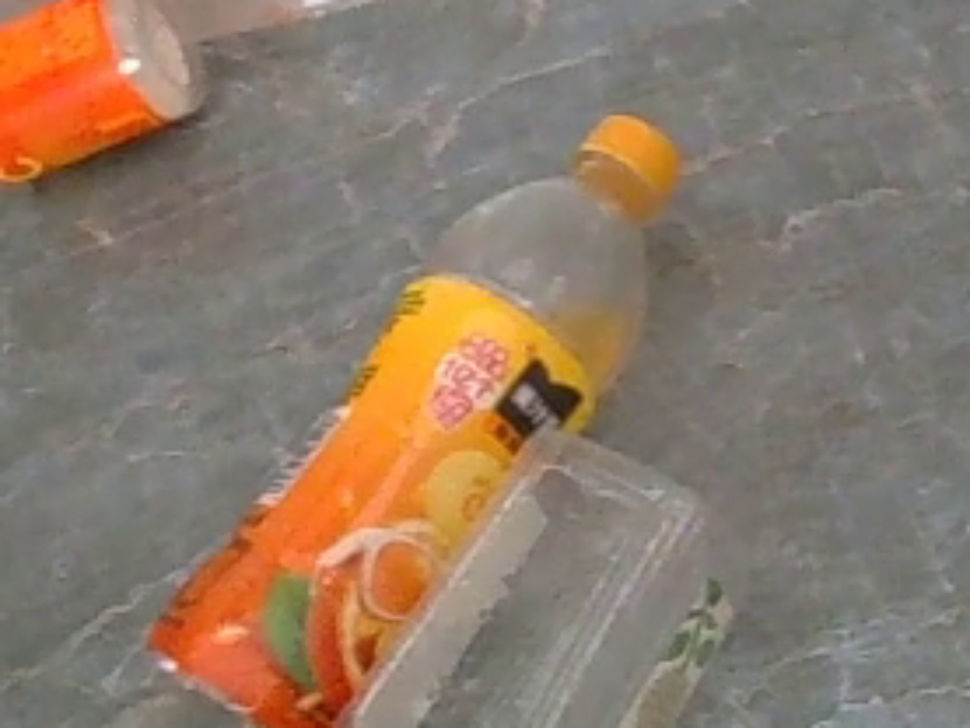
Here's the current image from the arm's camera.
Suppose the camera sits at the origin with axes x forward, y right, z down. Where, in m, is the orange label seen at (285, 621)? 0.326, -0.052, 0.070
